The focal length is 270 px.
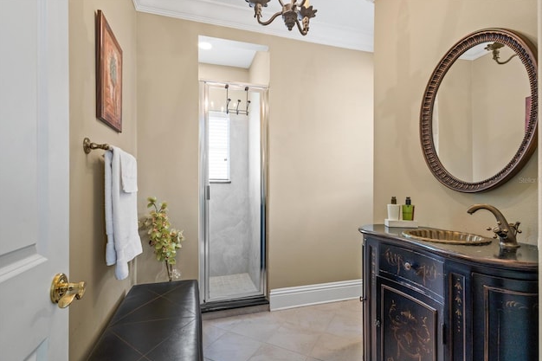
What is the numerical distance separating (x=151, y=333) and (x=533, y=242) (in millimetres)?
1785

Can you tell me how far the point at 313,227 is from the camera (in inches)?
112

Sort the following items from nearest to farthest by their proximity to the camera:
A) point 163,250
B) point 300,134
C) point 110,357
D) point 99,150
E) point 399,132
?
point 110,357 → point 99,150 → point 399,132 → point 163,250 → point 300,134

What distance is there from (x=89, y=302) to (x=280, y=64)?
8.14 ft

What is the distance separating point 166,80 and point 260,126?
97 cm

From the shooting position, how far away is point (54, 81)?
0.68 m

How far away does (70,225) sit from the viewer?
1093 millimetres

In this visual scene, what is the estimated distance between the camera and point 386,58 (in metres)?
1.92

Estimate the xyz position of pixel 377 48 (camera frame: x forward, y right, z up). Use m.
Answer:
(2.02, 0.81, 1.01)

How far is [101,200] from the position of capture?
1467 mm

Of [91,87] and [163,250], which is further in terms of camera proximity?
[163,250]

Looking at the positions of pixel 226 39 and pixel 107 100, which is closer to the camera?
pixel 107 100

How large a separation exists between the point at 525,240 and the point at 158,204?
247cm

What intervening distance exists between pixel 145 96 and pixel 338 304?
2.81 metres

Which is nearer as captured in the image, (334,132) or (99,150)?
(99,150)

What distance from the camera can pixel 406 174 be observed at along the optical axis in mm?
1760

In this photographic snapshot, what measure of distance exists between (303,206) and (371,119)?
1.27 metres

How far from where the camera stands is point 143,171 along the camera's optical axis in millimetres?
2391

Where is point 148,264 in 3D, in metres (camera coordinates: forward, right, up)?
(2.38, -1.09, -0.75)

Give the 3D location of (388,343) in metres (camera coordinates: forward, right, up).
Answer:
(1.37, 0.61, -0.84)

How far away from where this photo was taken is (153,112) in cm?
242

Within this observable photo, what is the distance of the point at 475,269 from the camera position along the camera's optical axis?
3.13 feet

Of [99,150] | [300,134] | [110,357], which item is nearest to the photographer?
[110,357]
